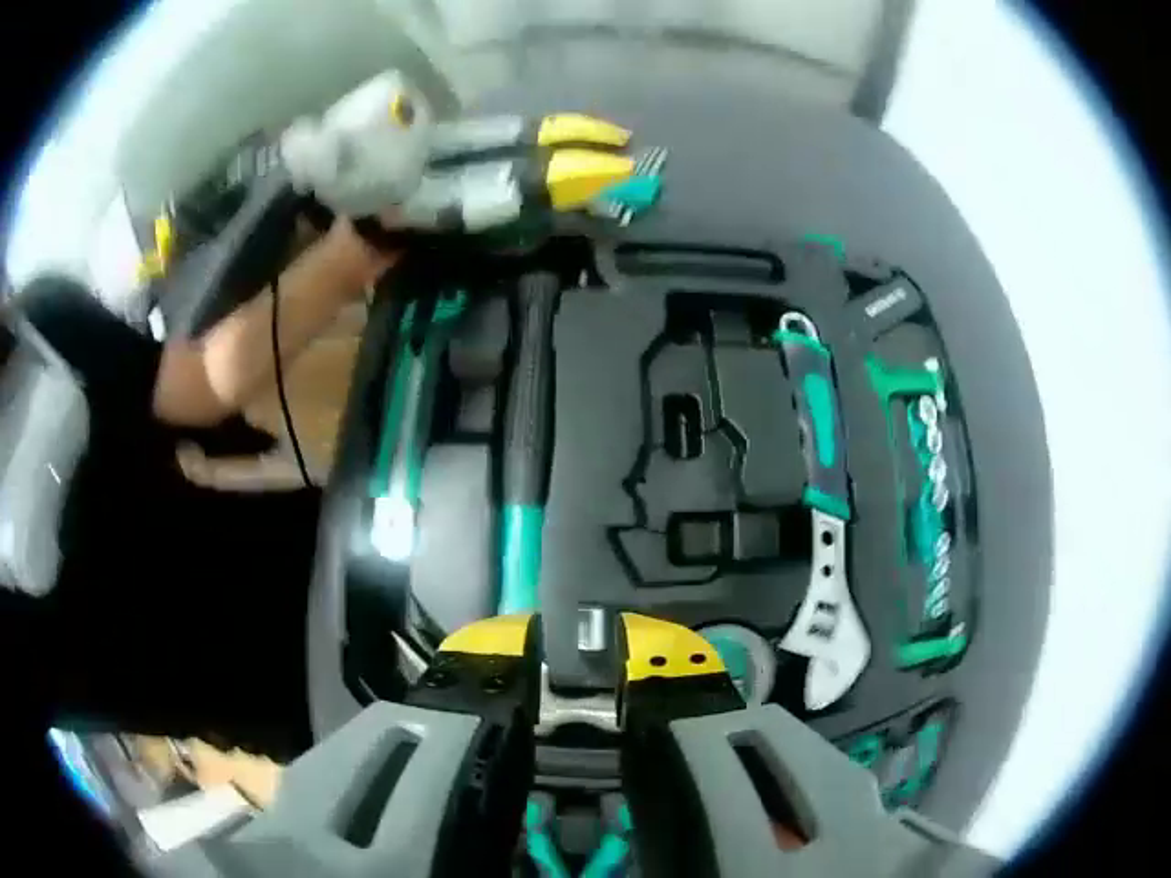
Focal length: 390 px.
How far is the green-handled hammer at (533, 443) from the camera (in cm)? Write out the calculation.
True size ≈ 2.2 cm
Edges: (504, 442), (552, 444)
Apparent size = √((552 − 504)² + (444 − 442)²) = 48 px
Distance from the camera = focal length × true size / apparent size = 390 × 2.2 / 48 = 17.9 cm
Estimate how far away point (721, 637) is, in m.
0.138
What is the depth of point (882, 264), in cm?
19.3
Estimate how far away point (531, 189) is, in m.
0.179
